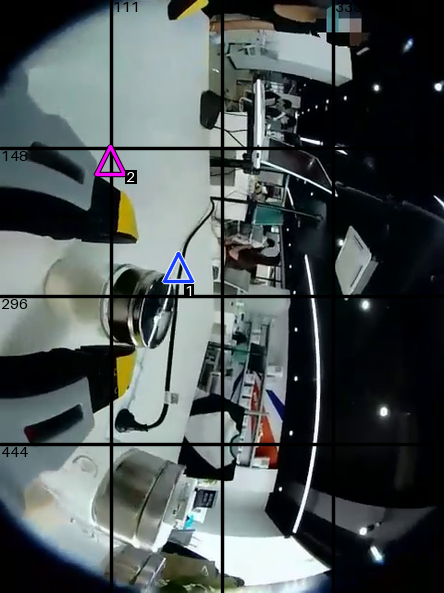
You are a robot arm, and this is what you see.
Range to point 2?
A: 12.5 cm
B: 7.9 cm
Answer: A
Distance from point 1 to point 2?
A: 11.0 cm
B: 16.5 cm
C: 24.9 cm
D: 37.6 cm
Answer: C
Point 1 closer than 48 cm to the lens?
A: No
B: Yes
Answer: B
